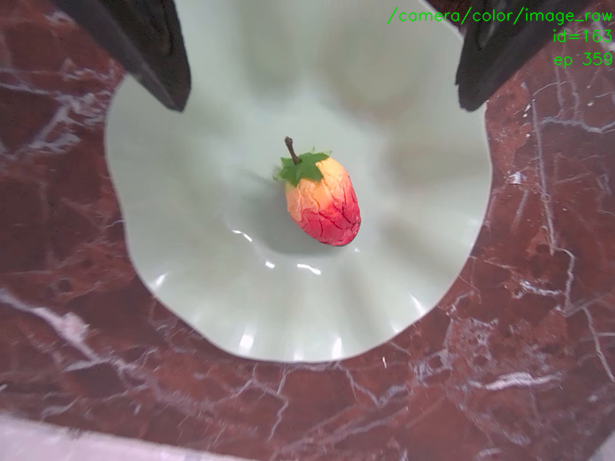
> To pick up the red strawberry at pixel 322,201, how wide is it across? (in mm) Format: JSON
{"result_mm": 44}
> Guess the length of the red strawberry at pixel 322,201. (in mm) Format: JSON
{"result_mm": 65}
